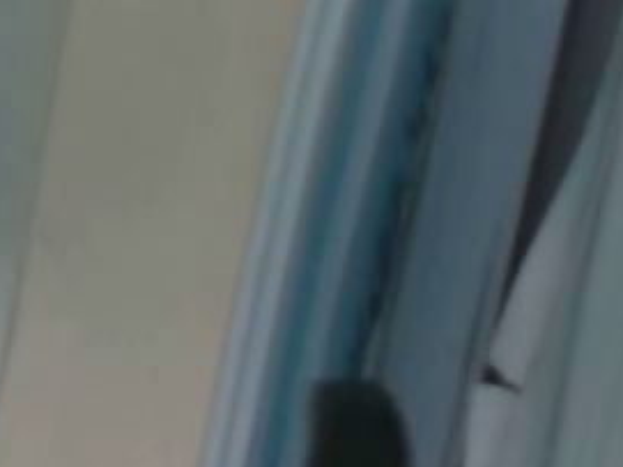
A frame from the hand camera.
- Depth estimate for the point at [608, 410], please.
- 195 millimetres
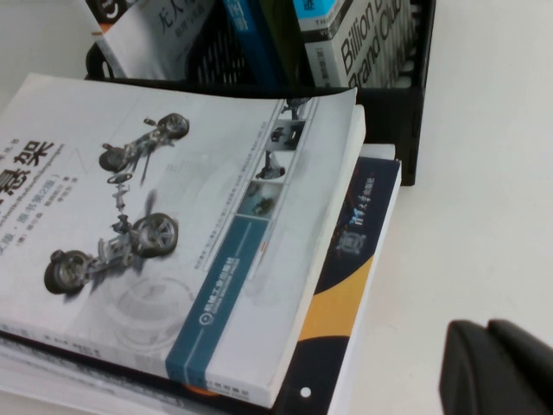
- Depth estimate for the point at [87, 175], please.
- 330 millimetres
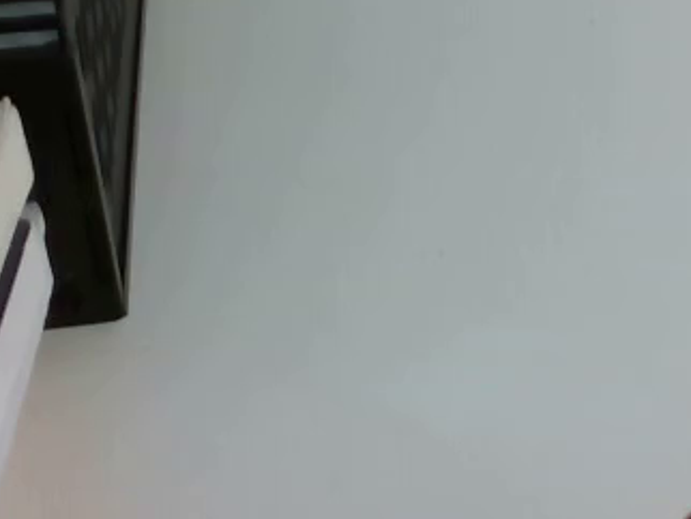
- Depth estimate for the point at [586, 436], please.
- 330 millimetres
